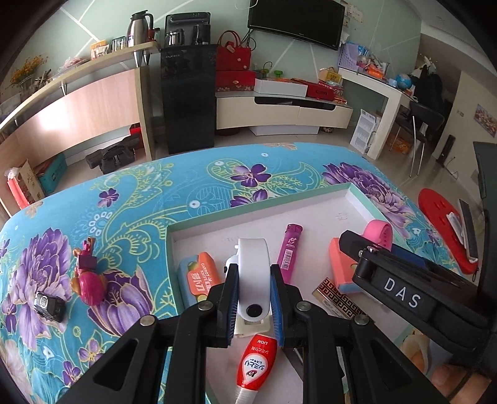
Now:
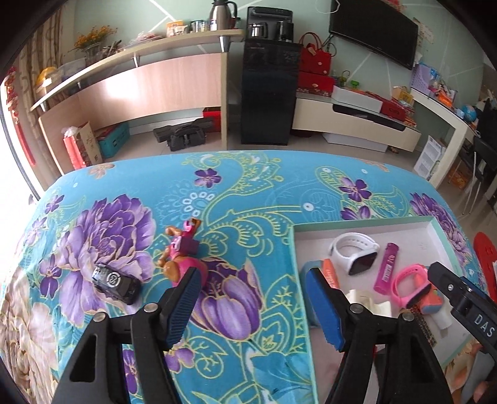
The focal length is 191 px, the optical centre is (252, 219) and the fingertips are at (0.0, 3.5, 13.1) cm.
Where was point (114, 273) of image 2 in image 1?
[44, 296]
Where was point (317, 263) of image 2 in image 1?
[193, 259]
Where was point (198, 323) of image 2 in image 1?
[106, 329]
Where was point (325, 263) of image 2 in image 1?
[200, 257]
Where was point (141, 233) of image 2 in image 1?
[62, 260]
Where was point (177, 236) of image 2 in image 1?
[78, 255]
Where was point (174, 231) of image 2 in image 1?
[77, 252]
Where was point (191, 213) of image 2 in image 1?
[95, 233]
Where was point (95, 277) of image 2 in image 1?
[35, 304]
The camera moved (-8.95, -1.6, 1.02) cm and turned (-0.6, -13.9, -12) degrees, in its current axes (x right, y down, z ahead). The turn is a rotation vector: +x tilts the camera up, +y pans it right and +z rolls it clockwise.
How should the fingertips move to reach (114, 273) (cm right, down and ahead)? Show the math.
Same point in image 1: (44, 296)
Lens distortion: too large to triangulate
Depth by eye ≈ 15.8 cm
Right of the camera ≈ -14.6 cm
Down from the camera ≈ 5.8 cm
From the fingertips = (right, down, depth) - fingertips = (-14.6, 5.8, 15.8) - (0.0, 3.5, 13.1) = (-14.6, 2.3, 2.7) cm
Would closing now pinch that exact spot? no
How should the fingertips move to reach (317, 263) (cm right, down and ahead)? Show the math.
Same point in image 1: (193, 259)
Lens distortion: too large to triangulate
Depth by eye ≈ 18.8 cm
Right of the camera ≈ 6.8 cm
Down from the camera ≈ 4.7 cm
From the fingertips = (right, down, depth) - fingertips = (6.8, 4.7, 18.8) - (0.0, 3.5, 13.1) = (6.8, 1.2, 5.7) cm
Would closing now pinch that exact spot? no
